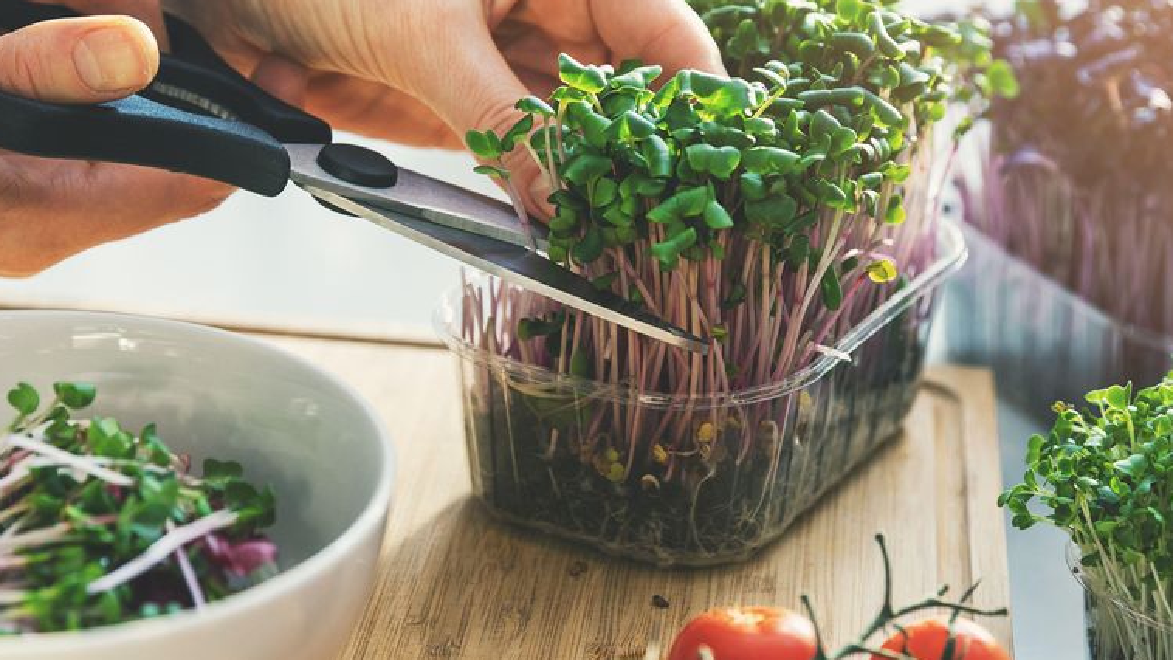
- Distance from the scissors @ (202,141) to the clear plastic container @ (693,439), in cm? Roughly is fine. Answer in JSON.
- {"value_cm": 13}
